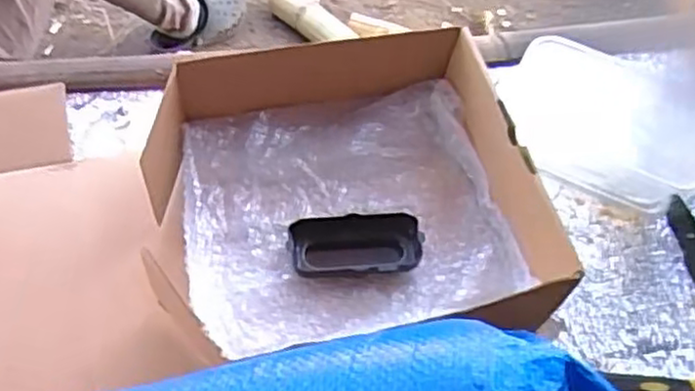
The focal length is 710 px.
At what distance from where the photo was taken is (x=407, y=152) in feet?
2.150

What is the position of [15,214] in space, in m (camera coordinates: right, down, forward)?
(-0.296, 0.017, 0.629)

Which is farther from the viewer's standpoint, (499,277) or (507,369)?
(499,277)

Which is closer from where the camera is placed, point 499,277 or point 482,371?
point 482,371

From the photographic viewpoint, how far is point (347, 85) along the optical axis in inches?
26.12

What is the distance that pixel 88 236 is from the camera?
0.639 meters

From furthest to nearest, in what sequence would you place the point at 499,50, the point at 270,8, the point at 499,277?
the point at 270,8
the point at 499,50
the point at 499,277

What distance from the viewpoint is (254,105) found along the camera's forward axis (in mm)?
657

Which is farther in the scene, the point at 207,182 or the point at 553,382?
the point at 207,182

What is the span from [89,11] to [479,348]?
153.0cm

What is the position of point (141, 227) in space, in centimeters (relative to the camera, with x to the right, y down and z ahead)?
(-18.7, 2.9, 63.9)

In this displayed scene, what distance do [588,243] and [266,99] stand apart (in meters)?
0.320

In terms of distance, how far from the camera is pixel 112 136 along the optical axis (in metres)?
0.671

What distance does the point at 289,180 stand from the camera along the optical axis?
0.631 m

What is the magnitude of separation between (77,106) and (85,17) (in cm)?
105.9

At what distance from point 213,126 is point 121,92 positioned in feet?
0.386

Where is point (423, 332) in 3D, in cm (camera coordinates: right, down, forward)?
(3.8, 6.9, 35.6)

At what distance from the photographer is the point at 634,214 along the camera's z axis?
65.5 cm

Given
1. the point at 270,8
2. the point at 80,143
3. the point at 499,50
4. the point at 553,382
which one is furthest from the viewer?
the point at 270,8

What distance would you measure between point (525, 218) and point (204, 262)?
10.57 inches

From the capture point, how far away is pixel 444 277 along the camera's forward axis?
60.0cm

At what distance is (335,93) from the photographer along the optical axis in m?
0.668

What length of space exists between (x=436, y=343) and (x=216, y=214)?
31.1 cm
